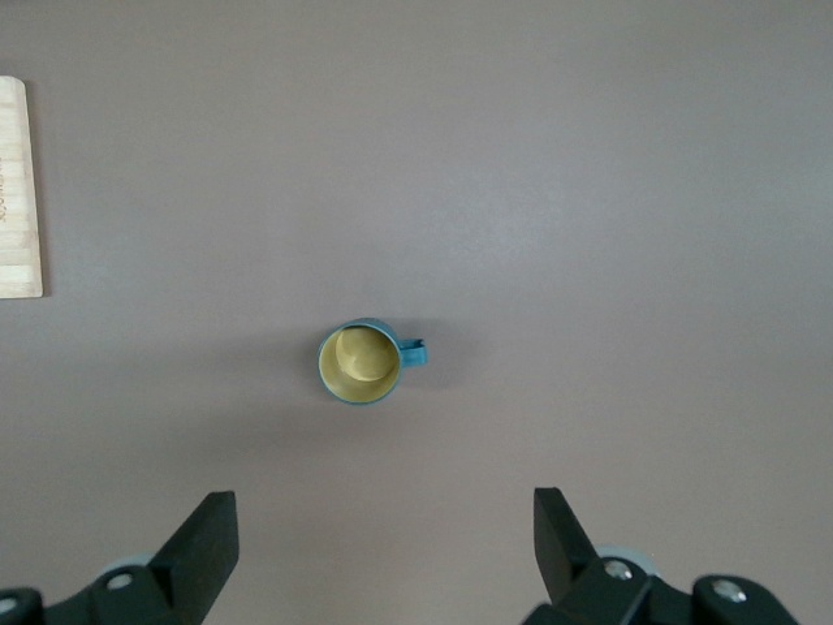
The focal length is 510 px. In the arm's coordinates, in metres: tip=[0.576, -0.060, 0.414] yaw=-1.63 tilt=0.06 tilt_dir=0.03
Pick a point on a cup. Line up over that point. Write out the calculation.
Cup: pixel (362, 358)
Going straight down, the gripper lands at: (407, 353)
Gap right in the image ≈ -0.053 m
Gap up in the image ≈ -0.015 m
Image right, in the arm's axes = (cos(yaw), sin(yaw)) = (cos(-1.63), sin(-1.63)) = (-0.059, -0.998)
Image up, in the arm's axes = (-sin(yaw), cos(yaw)) = (0.998, -0.059)
Move = gap right * image right + gap up * image up = -0.053 * (-0.059, -0.998) + (-0.015) * (0.998, -0.059) = (-0.012, 0.054) m
New position = tip + move = (0.576, -0.060) + (-0.012, 0.054) = (0.564, -0.006) m
Length of the move = sqrt((-0.012)^2 + 0.054^2) = 0.055 m
Lined up before moving (within 0.02 m)? 0.055 >= 0.02, so no
